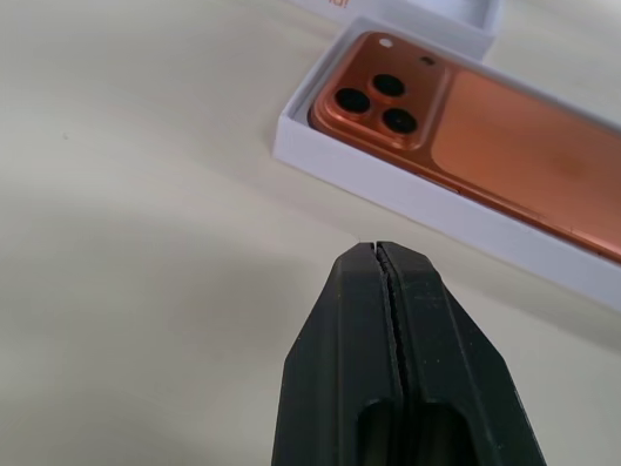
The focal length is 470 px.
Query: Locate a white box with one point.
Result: [450, 197]
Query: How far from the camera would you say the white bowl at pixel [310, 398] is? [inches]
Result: No white bowl in view.
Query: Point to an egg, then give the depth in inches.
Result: Not in view.
